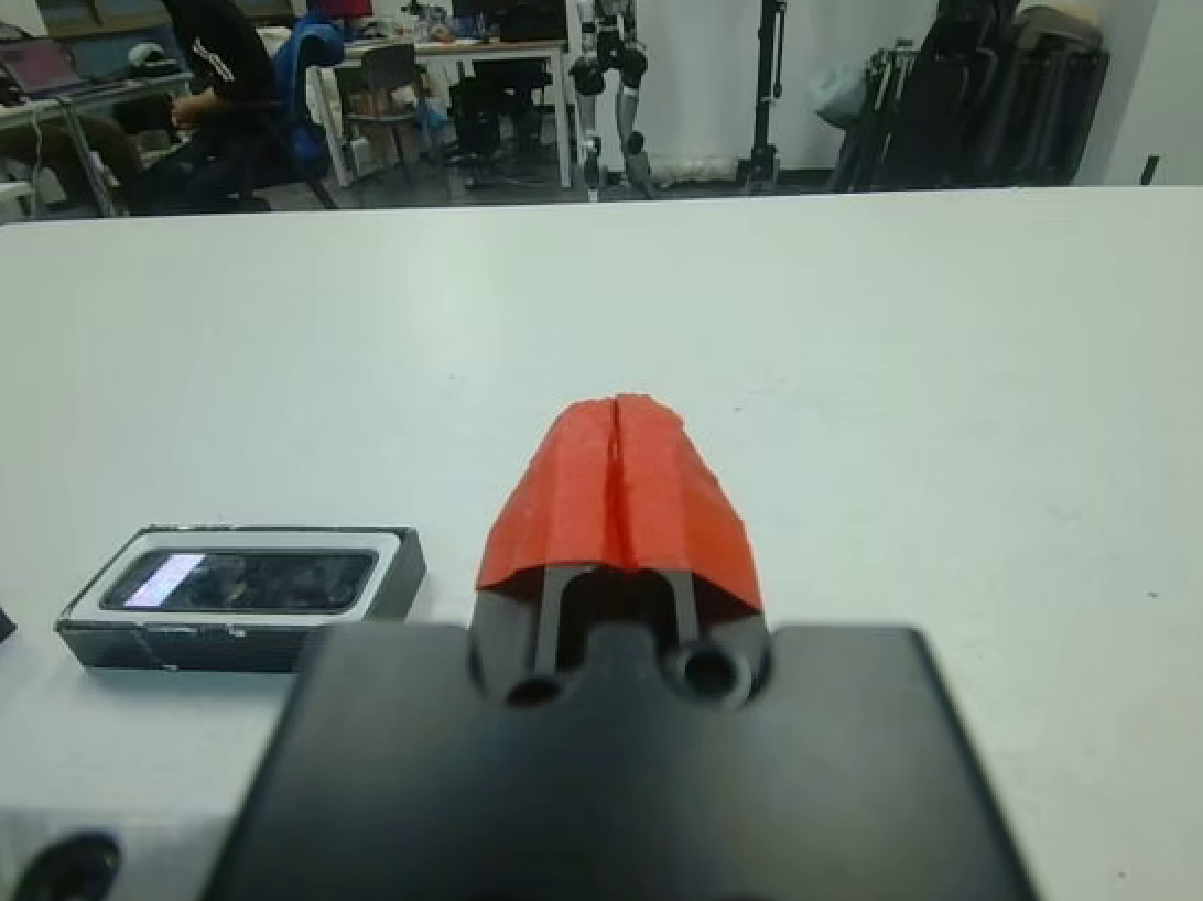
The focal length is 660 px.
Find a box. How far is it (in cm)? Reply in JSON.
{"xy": [188, 598], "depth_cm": 21.3}
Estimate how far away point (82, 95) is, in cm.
262.4
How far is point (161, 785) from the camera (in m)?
0.183
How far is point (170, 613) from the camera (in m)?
0.208
